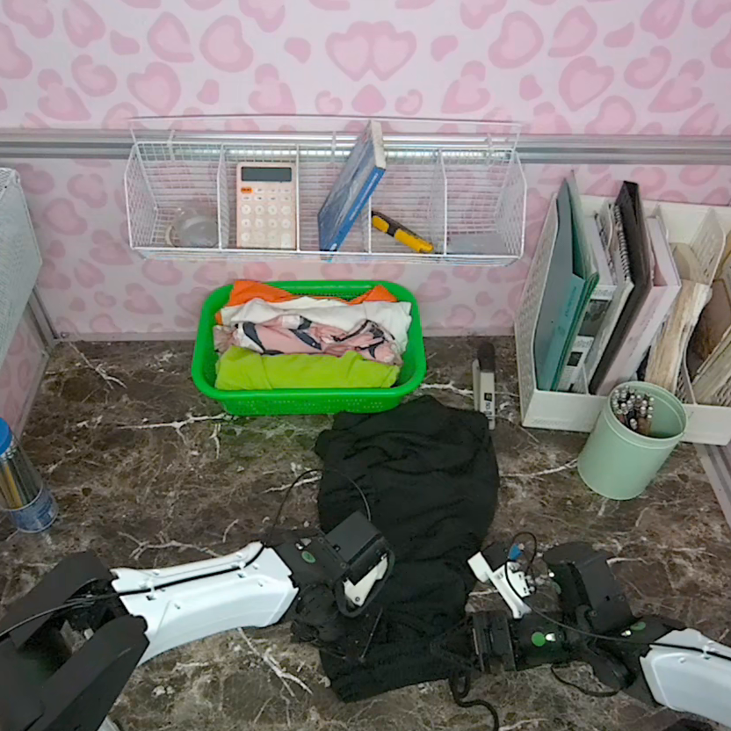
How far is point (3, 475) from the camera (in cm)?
87.7
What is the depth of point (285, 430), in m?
1.098
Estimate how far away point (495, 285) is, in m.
1.192
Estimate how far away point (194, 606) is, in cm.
51.6
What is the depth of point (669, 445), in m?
0.912
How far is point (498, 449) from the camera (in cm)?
106.7
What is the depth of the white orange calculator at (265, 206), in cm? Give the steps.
Edges: (265, 162), (265, 249)
Real size ~ 12.8 cm
Size in pixels = 249 - 162 = 87 px
Focal length ~ 660 px
Distance from the camera = focal length * real size / size in pixels = 660 * 12.8 / 87 = 97.1 cm
